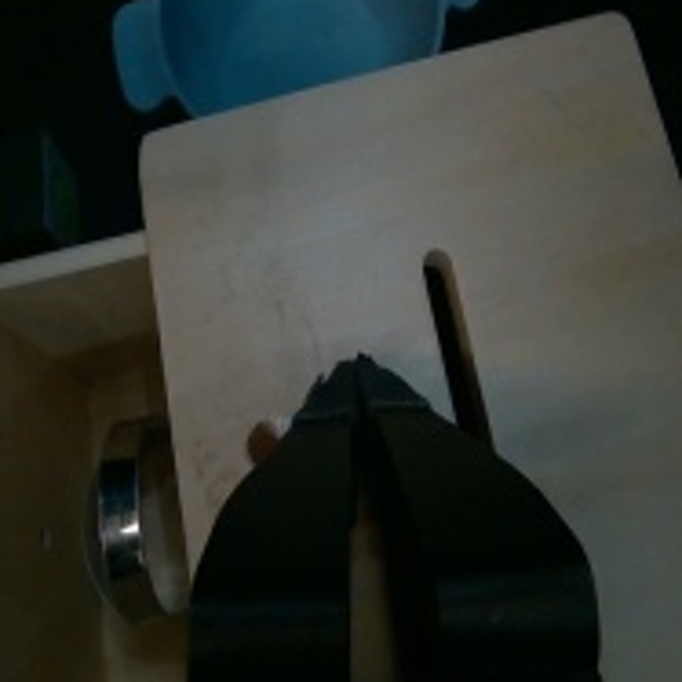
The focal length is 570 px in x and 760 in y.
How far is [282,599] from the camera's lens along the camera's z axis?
71 mm

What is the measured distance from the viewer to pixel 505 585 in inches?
2.83

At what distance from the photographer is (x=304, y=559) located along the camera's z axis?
7.6 cm

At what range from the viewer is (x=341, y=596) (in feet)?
0.234

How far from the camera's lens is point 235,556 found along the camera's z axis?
76mm

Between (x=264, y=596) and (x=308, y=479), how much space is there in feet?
0.082

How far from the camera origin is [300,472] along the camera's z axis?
0.098m

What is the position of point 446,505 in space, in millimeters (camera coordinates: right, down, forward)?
(16, 19, 86)

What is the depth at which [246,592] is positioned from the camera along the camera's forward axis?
72mm

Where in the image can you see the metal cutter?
(133, 501)

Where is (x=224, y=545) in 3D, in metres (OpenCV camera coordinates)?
(-0.016, 0.021, 0.078)

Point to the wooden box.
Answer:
[479, 253]

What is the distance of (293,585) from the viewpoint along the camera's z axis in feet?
0.236

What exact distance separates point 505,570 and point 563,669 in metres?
0.011

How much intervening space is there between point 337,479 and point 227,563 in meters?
0.025
